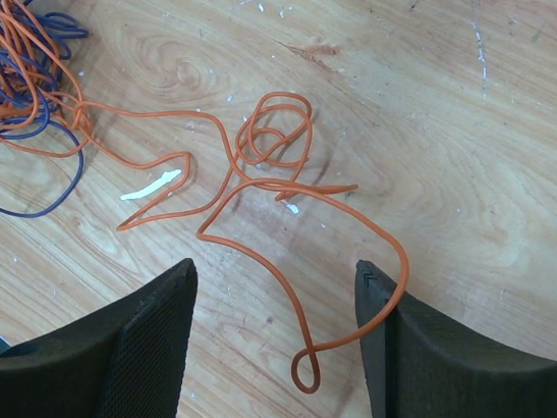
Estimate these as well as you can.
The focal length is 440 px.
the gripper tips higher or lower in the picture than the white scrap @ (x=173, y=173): lower
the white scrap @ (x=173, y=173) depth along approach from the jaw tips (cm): 6.9
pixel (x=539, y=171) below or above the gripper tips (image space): above
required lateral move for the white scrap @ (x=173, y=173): left
